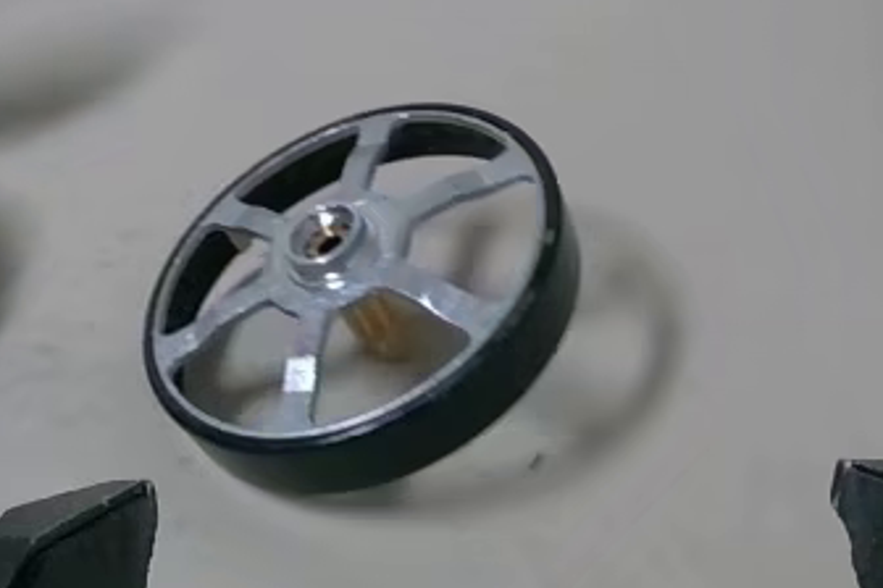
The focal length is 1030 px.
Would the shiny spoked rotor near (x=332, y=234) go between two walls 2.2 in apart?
No.
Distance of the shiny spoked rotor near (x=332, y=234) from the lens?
Looks like 18.9 cm.
